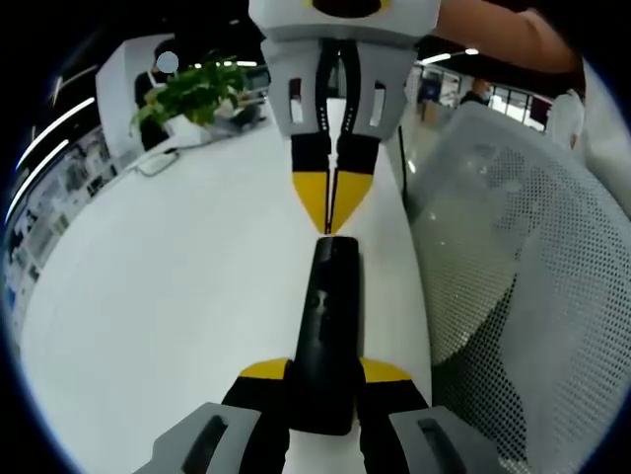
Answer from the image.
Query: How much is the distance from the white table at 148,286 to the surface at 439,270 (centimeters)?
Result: roughly 29.9 centimetres
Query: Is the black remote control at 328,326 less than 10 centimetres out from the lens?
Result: no
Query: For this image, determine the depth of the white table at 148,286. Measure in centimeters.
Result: roughly 16.5 centimetres
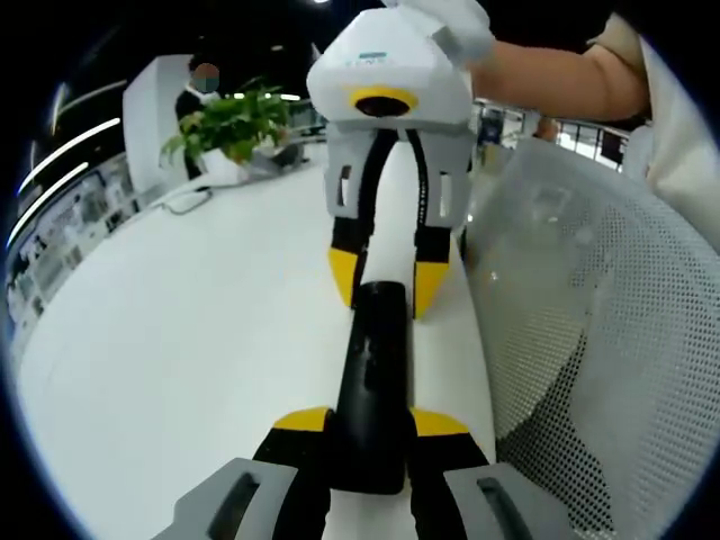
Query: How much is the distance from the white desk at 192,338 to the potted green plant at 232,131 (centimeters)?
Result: roughly 57.3 centimetres
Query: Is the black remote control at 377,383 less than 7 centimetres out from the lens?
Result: no
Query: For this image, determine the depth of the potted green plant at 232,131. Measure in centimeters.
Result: roughly 43.9 centimetres
